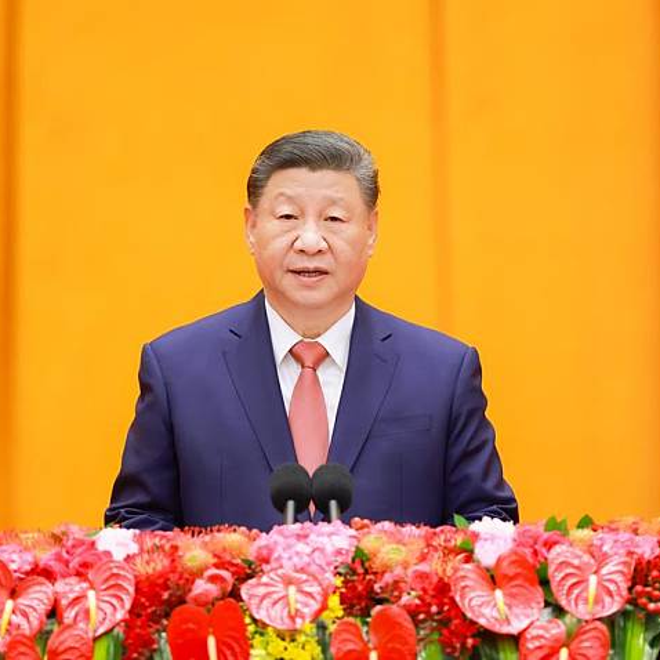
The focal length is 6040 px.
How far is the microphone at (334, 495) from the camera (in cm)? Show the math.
Edges: (331, 463), (331, 520)
True span across the line of sight ≈ 5.7 cm
Apparent span = 520 - 463 = 57 px
Distance = focal length × true span / apparent span = 6040 × 5.7 / 57 = 604.0 cm
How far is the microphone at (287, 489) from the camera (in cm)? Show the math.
Edges: (290, 463), (290, 523)
True span across the line of sight ≈ 6.0 cm
Apparent span = 523 - 463 = 60 px
Distance = focal length × true span / apparent span = 6040 × 6.0 / 60 = 604.0 cm
